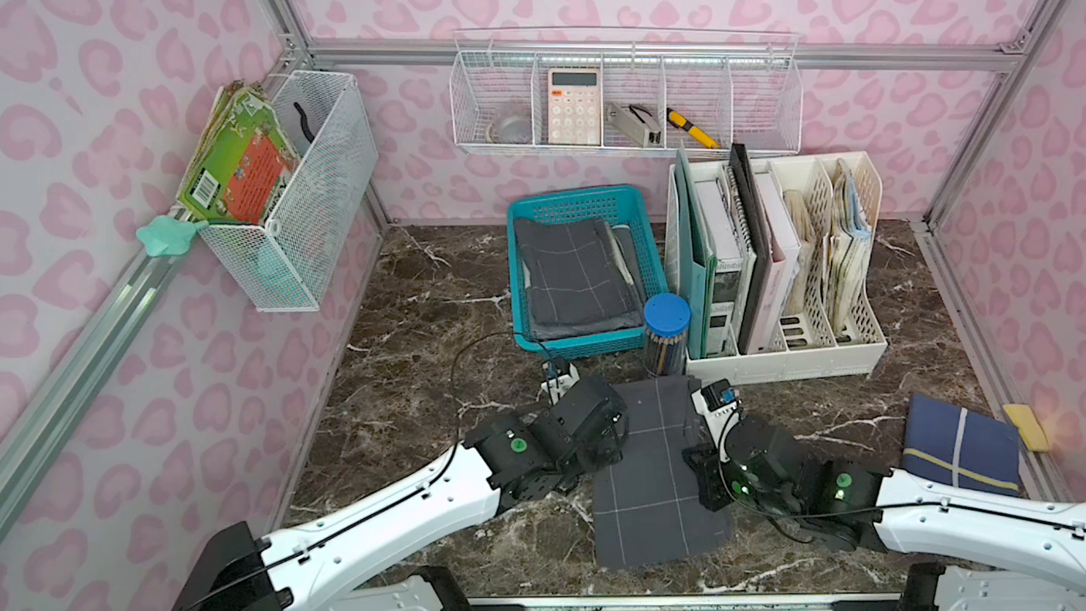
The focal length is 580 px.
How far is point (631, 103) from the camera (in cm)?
103.1
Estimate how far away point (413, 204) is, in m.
1.248
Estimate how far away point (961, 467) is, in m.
0.878
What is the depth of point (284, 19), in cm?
90.2
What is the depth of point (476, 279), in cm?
113.6
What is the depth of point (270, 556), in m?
0.426
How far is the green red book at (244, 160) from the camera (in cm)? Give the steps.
Edge pixels: (221, 222), (268, 99)
True span ≈ 17.0 cm
Span in pixels = √((268 − 221)² + (222 − 99)²) = 132 px
Depth = focal length × true span / span in pixels = 580 × 17.0 / 132 = 74.7 cm
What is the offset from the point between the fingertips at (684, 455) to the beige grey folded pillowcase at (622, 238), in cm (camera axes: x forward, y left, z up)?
35.6, 8.9, 31.8
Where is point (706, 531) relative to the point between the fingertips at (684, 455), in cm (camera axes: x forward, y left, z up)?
2.3, -3.4, -11.6
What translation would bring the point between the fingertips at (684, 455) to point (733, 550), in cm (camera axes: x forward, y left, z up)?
1.8, -7.2, -14.0
